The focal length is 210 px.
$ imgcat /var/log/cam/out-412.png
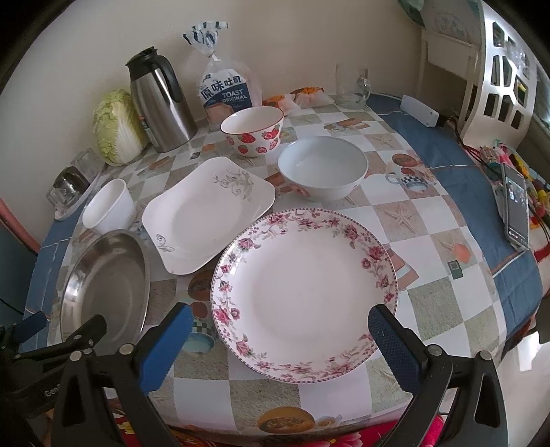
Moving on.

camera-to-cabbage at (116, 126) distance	33.9 cm
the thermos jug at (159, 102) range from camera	34.0 cm
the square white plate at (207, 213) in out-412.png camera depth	28.5 cm
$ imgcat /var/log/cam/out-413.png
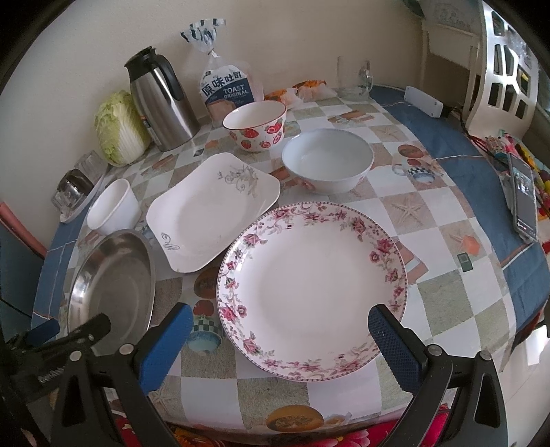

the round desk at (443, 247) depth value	19.8 cm
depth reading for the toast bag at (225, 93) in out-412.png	35.9 cm
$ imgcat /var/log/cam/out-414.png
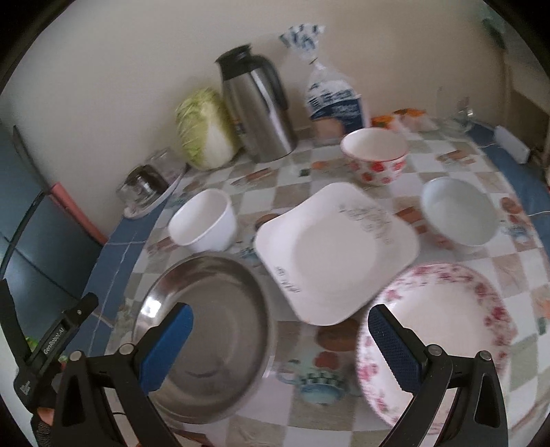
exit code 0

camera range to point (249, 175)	44.5 cm
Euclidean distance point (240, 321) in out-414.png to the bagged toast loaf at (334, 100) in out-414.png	41.3 cm
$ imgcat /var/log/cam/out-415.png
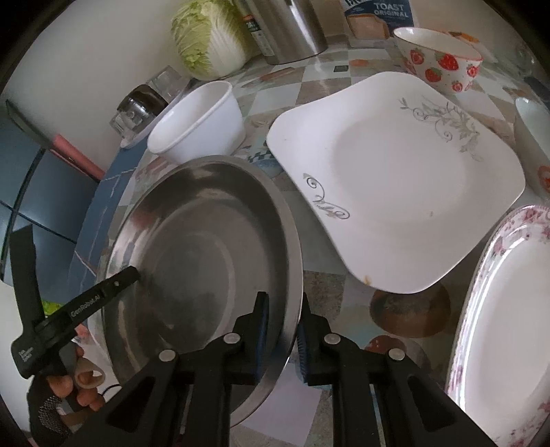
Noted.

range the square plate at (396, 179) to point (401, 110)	8.2 cm
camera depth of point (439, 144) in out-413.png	29.2 cm
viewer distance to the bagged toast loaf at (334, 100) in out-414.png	33.1 cm
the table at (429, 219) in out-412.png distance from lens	23.7 cm
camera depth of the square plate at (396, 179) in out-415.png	12.6 cm
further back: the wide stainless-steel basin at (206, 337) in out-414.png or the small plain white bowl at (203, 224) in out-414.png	The small plain white bowl
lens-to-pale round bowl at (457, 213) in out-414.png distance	20.6 cm
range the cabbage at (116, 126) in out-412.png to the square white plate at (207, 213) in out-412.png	38.3 cm
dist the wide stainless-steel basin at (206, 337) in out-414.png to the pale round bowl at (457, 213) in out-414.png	37.5 cm
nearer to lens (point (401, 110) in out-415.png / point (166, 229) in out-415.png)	Point (401, 110) in out-415.png
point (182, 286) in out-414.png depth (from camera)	30.5 cm
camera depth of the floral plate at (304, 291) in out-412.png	20.9 cm
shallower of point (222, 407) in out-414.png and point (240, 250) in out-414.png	Point (222, 407) in out-414.png
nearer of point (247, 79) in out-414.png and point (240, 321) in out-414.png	Point (240, 321) in out-414.png
